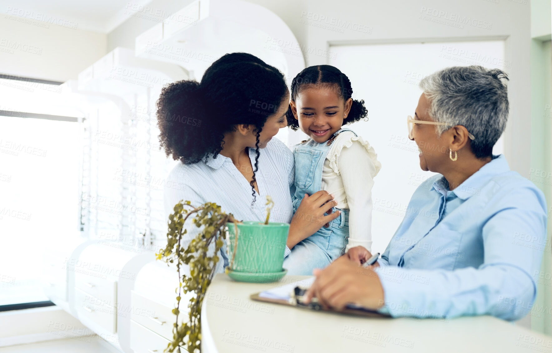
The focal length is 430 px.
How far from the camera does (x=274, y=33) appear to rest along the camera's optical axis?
2.16 meters

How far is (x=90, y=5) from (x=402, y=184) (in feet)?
11.8

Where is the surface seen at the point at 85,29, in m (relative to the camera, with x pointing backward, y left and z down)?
(-4.70, 2.07, -1.59)

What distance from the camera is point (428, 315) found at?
69 cm

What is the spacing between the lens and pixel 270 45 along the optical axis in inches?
88.1

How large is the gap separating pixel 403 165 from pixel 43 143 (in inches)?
152

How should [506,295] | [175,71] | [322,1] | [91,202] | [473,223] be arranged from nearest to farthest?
1. [506,295]
2. [473,223]
3. [322,1]
4. [175,71]
5. [91,202]

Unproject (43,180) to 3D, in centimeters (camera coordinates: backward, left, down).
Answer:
(-453, 243, 4)

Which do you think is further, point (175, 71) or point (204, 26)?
point (175, 71)

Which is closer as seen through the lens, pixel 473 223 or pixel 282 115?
pixel 473 223

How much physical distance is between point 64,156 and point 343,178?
409 centimetres

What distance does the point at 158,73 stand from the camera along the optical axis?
9.67ft

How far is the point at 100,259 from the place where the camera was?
3.19 meters

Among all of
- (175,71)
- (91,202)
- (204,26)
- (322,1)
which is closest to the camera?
(204,26)

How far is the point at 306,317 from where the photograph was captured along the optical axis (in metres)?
0.69

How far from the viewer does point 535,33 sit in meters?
1.93

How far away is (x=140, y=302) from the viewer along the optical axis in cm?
250

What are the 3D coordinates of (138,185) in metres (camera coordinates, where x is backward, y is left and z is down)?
(-3.54, 1.13, 0.07)

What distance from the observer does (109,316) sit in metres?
2.94

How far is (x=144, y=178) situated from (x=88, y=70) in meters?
0.92

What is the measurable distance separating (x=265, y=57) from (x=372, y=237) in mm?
1159

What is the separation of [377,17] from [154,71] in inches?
59.2
